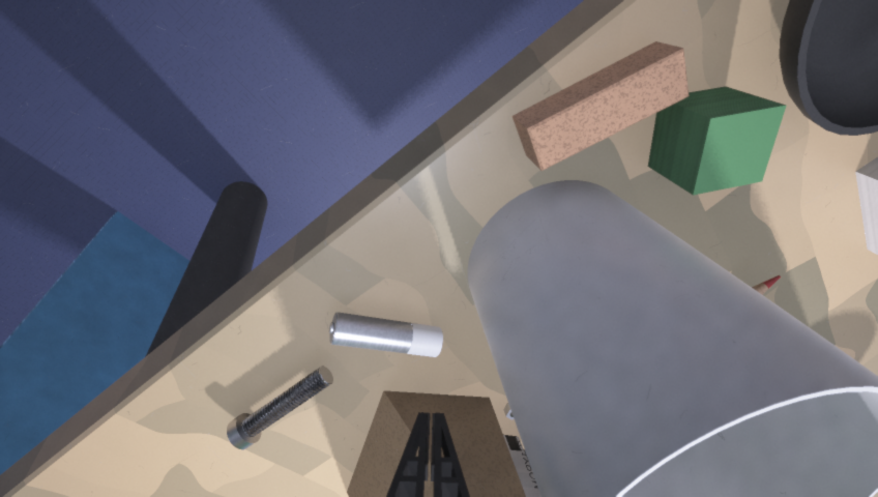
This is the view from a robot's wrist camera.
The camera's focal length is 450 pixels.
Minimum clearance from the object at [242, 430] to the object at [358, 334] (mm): 18
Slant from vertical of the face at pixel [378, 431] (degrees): 24
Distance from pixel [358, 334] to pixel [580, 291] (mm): 102
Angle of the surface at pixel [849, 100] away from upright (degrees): 37
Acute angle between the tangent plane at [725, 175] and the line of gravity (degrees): 90
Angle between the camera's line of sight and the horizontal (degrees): 56
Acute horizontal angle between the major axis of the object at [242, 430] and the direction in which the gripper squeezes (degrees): 36
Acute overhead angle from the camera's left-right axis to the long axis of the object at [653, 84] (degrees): 24
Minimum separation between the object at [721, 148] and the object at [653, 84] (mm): 4
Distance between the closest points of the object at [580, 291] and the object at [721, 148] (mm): 16
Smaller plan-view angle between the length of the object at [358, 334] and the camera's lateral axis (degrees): 20
